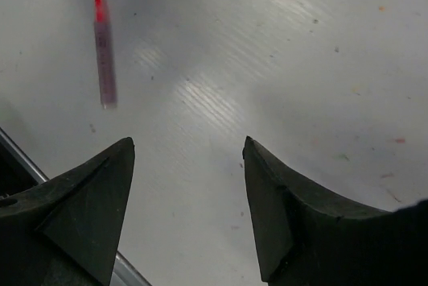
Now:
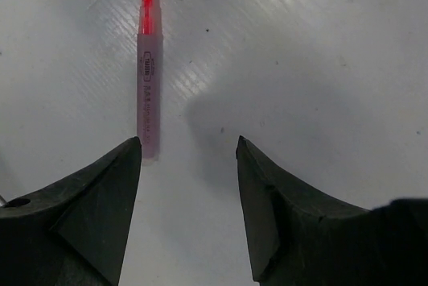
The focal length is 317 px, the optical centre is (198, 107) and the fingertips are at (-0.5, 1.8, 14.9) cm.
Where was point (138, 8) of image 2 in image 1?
[94, 8]
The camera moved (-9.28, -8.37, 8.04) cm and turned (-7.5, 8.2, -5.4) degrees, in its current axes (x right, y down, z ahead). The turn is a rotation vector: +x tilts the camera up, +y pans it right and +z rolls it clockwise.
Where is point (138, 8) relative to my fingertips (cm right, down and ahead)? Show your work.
Same point in image 1: (94, 8)
Lens distortion: small
Corrected for the turn = (94, 8) rotated by (7.5, -8.2, 5.4) degrees = (47, -60)
Shift in x = 47 - 138 = -91 px
Pixels from centre = 47 - 198 = -151 px
Depth = (focal length * move right - pixels from centre * move ahead) / shift = (317 * (-9.28) - (-151) * 8.04) / (-91) = (-2941.76 - (-1214.04)) / (-91) = -1727.72 / (-91) = 19.0 cm
Right of the camera = (x - centre x) * depth / focal length = (138 - 198) * 19.0 / 317 = -3.6 cm
Down from the camera = (y - centre y) * depth / focal length = (8 - 107) * 19.0 / 317 = -5.9 cm
Offset = (right, down, depth) - fingertips = (-3.6, -5.9, 19.0) - (-0.5, 1.8, 14.9) = (-3.1, -7.7, 4.1) cm
Would closing now pinch that exact spot? no
